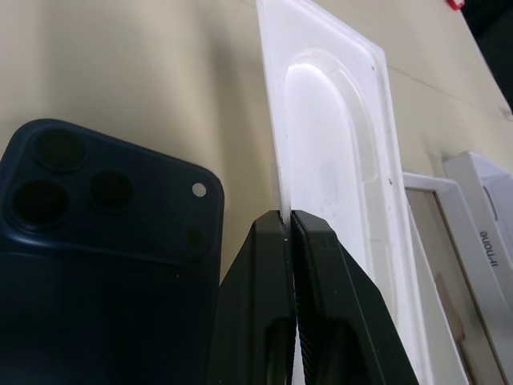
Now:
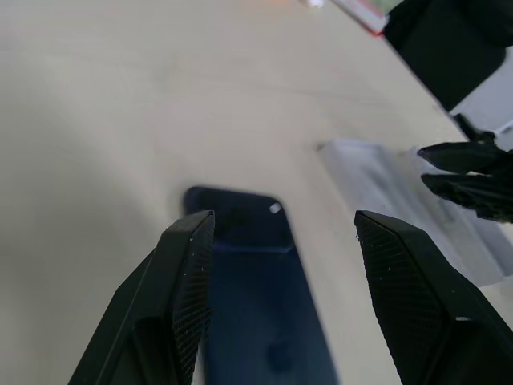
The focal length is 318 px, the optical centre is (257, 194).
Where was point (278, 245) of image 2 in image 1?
[175, 256]
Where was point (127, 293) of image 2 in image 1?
on the gripper
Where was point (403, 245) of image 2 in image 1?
on the gripper
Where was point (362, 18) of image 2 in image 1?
out of view
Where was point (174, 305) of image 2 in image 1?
on the gripper
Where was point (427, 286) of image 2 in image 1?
on the gripper
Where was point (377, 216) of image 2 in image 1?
on the gripper
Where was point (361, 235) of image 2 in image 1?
on the gripper
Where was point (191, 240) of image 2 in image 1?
on the gripper
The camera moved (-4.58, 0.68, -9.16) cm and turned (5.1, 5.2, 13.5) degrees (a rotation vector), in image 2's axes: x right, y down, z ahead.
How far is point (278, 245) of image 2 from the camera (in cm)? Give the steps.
In image 1: (175, 256)
Lens distortion: small
Corrected for the turn = (175, 256) rotated by (-5.1, -5.2, -13.5) degrees = (162, 310)
Shift in x = 162 - 278 = -116 px
Pixels from centre = 162 - 257 = -95 px
Depth = (focal length × move right - pixels from centre × move ahead) / shift = (318 × (-4.58) - (-95) × (-9.16)) / (-116) = (-1456.44 - 870.2) / (-116) = -2326.64 / (-116) = 20.1 cm
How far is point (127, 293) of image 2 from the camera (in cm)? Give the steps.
In image 1: it moves with the camera, so can't triangulate
Depth by eye ≈ 6.5 cm
